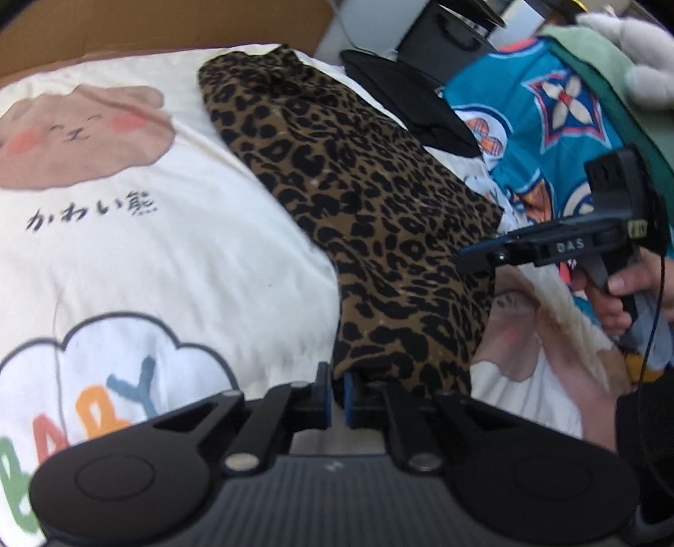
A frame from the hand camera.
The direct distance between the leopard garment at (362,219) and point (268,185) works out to 76 millimetres.
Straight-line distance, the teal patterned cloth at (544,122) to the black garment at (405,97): 264 millimetres.
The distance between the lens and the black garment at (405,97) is 434 millimetres.
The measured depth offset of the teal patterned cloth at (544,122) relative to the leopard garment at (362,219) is 166 millimetres.
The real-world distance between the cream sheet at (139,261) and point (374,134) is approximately 274 millimetres.
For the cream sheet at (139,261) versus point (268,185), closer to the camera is the cream sheet at (139,261).
